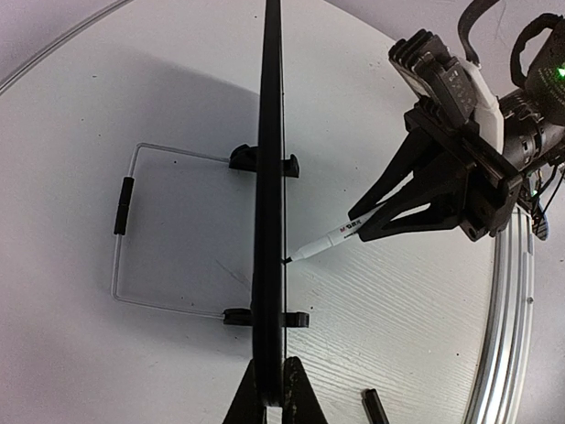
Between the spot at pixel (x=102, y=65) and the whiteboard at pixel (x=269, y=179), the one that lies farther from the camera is the spot at pixel (x=102, y=65).
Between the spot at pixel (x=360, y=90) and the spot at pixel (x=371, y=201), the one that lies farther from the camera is the spot at pixel (x=360, y=90).
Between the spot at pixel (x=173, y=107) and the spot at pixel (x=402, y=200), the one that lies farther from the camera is the spot at pixel (x=173, y=107).
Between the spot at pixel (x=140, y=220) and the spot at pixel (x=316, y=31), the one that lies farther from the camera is the spot at pixel (x=316, y=31).
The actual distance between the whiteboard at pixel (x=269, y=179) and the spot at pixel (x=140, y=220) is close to 24 cm.
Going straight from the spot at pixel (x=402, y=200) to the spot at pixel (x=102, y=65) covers 39 cm.
